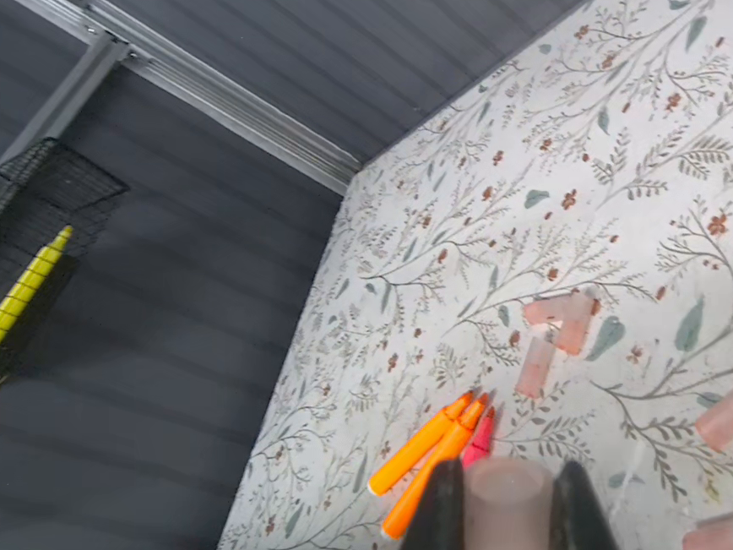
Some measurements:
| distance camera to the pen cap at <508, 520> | 8.0 cm |
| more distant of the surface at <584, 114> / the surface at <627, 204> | the surface at <584, 114> |
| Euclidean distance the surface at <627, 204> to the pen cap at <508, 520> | 33.8 cm |
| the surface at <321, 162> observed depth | 96.2 cm |
